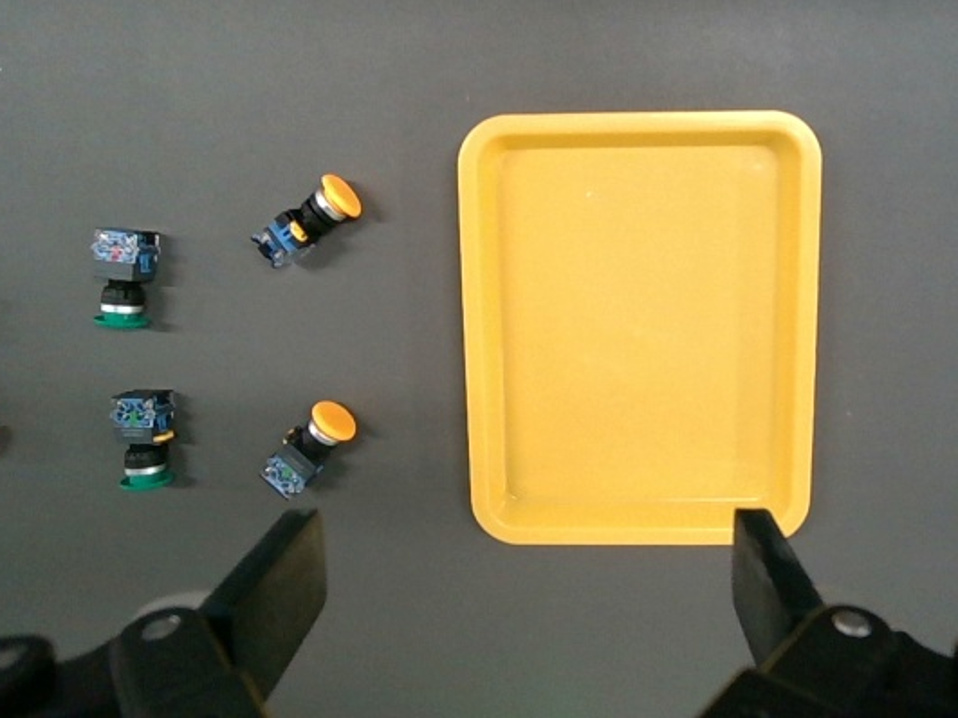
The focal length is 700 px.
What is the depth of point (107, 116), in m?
0.56
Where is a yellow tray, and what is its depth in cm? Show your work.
Position in the image: (641, 248)
Edge pixels: (639, 114), (639, 542)
Size in the image = 542 - 114 = 428 px
True size ≈ 32.9 cm
Depth = focal length · true size / size in the image = 700 · 32.9 / 428 = 53.8 cm
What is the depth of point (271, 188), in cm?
55.7
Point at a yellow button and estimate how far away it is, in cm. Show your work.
Position in the image: (332, 419)
Edge pixels: (317, 404), (350, 437)
Size in the image = √((350 - 317)² + (437 - 404)²) = 47 px
True size ≈ 3.8 cm
Depth = focal length · true size / size in the image = 700 · 3.8 / 47 = 56.6 cm
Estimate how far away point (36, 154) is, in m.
0.56
